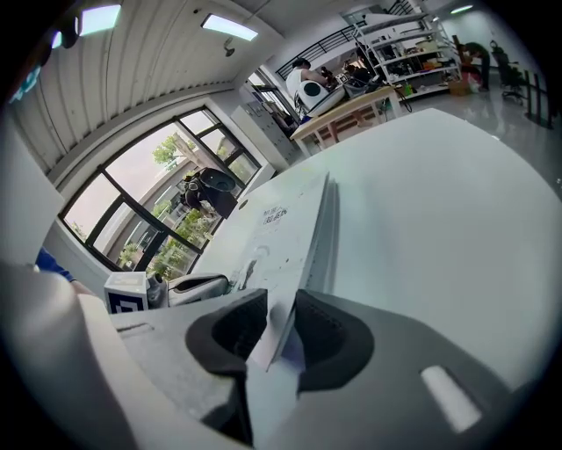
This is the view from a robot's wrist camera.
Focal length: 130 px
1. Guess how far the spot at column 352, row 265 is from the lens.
11.9 centimetres.
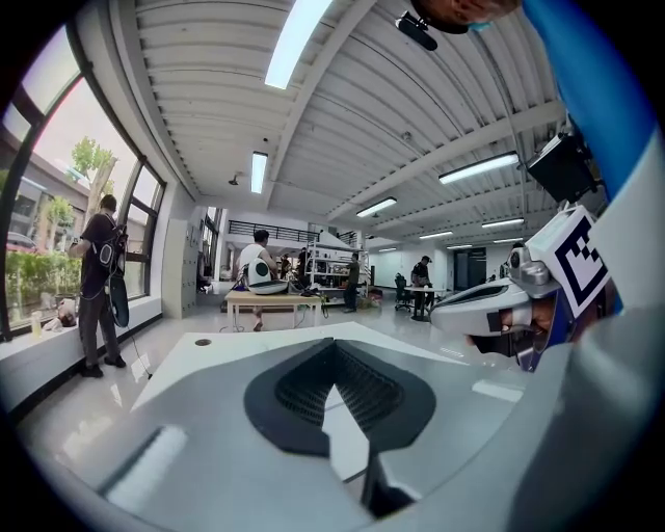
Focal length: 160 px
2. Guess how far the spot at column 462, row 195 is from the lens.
284.4 centimetres.
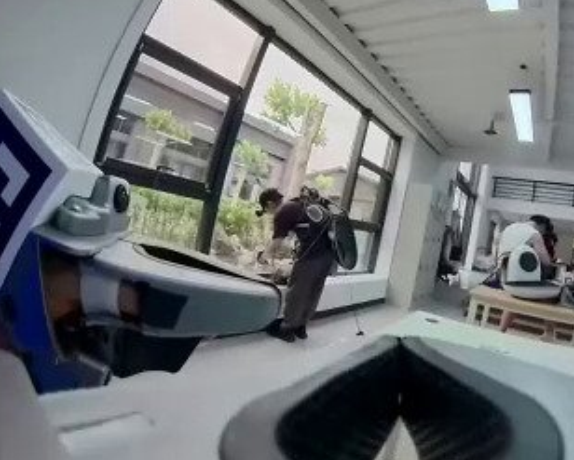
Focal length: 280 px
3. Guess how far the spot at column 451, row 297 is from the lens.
418.8 centimetres.
